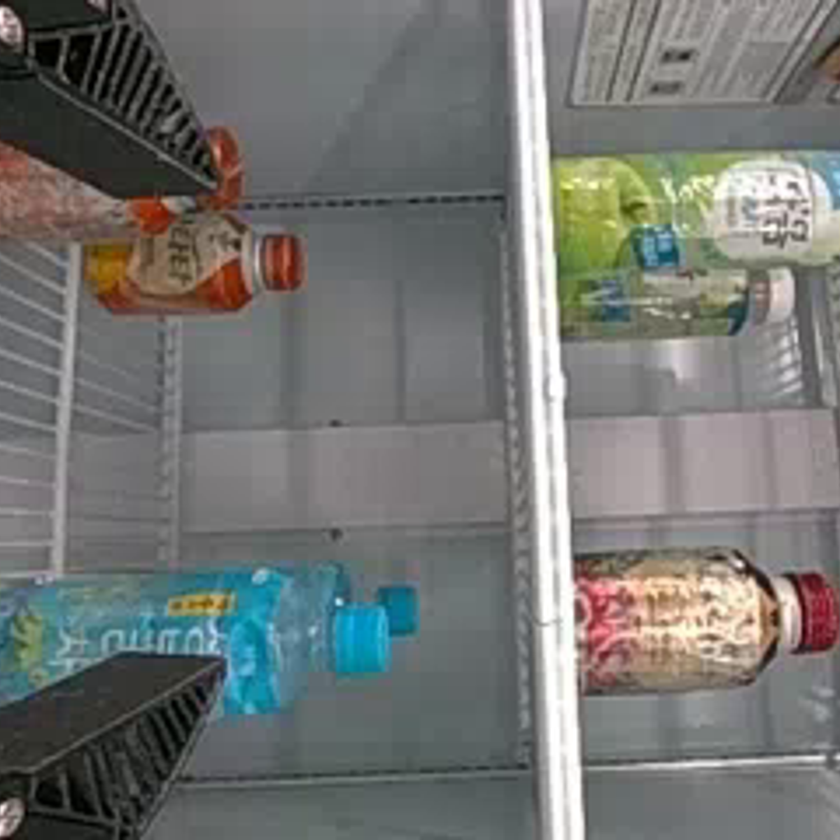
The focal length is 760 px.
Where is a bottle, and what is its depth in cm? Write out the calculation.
Position in the image: (687, 621)
Edge pixels: (704, 551), (711, 688)
Size in pixels = √((711 − 704)² + (688 − 551)²) = 137 px
Physical size ≈ 6.1 cm
Distance = focal length × physical size ÷ size in pixels = 760 × 6.1 ÷ 137 = 33.8 cm
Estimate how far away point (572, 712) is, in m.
0.279
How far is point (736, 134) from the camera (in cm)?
55.4
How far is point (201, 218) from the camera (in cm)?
48.0
